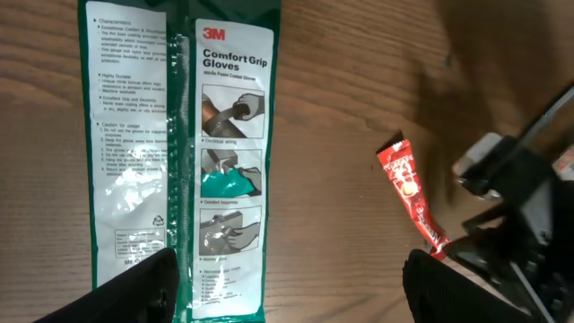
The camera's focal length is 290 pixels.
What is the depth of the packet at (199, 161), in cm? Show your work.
Actual size: about 13.2 cm
Edge pixels: (88, 161), (269, 161)
Size in pixels = 269 - 88 = 181 px
Depth = focal length * actual size / size in pixels = 290 * 13.2 / 181 = 21.1 cm
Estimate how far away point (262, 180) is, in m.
0.244
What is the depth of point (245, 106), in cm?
22.8
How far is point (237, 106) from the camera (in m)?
0.225
